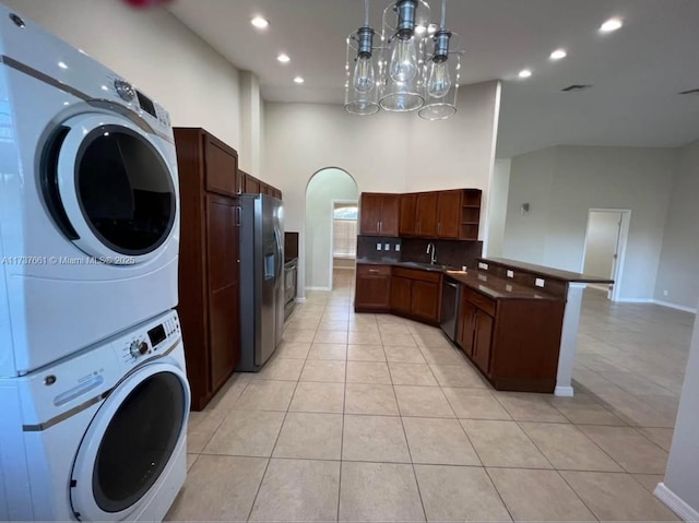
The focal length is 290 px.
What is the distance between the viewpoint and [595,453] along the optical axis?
1.96 meters

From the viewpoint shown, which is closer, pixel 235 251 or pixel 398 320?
pixel 235 251

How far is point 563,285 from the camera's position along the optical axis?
102 inches

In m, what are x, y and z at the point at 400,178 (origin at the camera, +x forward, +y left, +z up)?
(5.32, -0.93, 1.52)

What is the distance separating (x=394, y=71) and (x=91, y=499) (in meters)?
2.46

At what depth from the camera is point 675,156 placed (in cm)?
634

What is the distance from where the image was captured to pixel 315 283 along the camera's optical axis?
6.57 metres

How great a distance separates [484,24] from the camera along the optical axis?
292 cm

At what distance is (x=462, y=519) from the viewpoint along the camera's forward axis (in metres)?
1.49

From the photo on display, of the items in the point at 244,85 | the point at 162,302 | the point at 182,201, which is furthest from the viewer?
the point at 244,85

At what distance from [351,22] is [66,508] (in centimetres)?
391

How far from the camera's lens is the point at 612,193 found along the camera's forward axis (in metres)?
6.57

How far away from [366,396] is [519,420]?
3.99 ft

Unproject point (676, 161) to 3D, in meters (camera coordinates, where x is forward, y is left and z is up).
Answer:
(6.34, -7.16, 2.20)

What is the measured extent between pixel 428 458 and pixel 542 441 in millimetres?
877

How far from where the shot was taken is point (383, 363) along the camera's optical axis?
10.5ft

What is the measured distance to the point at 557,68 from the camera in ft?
12.0

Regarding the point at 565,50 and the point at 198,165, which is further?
the point at 565,50

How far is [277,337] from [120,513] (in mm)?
2345

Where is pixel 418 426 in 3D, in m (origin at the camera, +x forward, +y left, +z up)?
(2.17, -0.52, -1.24)

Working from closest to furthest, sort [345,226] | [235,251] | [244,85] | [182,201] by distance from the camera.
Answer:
[182,201], [235,251], [244,85], [345,226]

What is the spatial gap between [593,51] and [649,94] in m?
1.91

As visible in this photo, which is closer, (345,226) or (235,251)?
(235,251)
